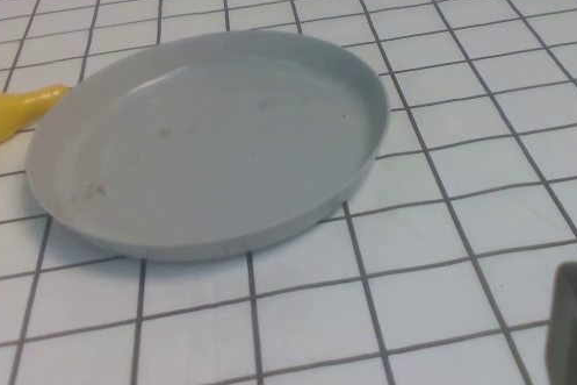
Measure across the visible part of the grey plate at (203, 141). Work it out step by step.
True size ≈ 19.3 cm
Edge pixels: (28, 185), (388, 109)
Size in pixels = sqrt((388 - 28)^2 + (185 - 109)^2) = 368 px
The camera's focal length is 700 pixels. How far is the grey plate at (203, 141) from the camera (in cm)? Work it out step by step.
Depth = focal length * true size / size in pixels = 700 * 19.3 / 368 = 36.7 cm
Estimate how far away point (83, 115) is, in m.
0.418
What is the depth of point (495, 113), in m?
0.418
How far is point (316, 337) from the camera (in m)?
0.296
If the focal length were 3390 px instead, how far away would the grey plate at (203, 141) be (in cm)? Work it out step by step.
Depth = focal length * true size / size in pixels = 3390 * 19.3 / 368 = 177.8 cm
